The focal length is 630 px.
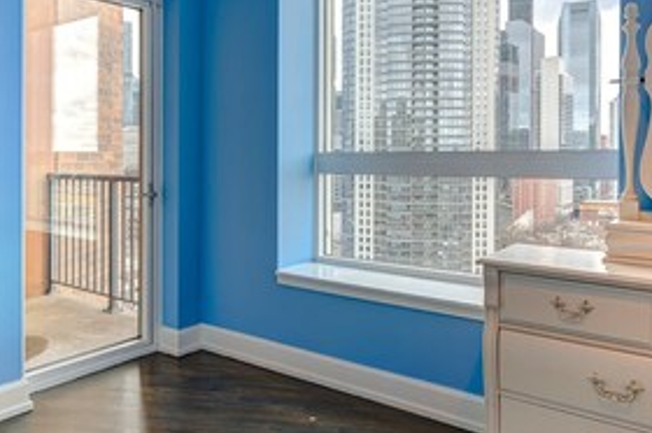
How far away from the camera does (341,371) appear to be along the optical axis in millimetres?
3100

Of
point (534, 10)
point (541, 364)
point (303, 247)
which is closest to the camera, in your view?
point (541, 364)

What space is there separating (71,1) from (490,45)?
6.62 feet

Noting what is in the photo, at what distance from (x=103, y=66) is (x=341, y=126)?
132cm

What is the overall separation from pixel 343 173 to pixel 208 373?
124 cm

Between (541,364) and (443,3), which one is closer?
(541,364)

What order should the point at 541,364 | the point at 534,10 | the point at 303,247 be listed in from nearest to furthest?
1. the point at 541,364
2. the point at 534,10
3. the point at 303,247

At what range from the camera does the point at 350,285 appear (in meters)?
3.03

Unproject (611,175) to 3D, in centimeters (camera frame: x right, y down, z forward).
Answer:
(106, -17, 266)

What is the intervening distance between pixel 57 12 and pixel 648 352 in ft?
8.99

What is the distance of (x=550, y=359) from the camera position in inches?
83.2

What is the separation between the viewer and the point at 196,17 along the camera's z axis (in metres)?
3.40

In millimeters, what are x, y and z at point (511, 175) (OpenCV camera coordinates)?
(755, -189, 2875)

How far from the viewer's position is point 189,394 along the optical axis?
2.92 m

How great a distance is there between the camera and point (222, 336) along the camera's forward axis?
3.50m

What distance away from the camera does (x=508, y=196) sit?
2.93m

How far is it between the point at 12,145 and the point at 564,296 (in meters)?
2.13

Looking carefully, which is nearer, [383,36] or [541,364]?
[541,364]

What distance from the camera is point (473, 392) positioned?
279 cm

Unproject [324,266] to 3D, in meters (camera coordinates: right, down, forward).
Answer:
(-0.04, 0.25, 3.39)

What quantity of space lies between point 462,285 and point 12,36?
7.48 feet

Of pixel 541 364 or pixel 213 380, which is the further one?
pixel 213 380

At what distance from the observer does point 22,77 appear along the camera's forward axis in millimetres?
2482
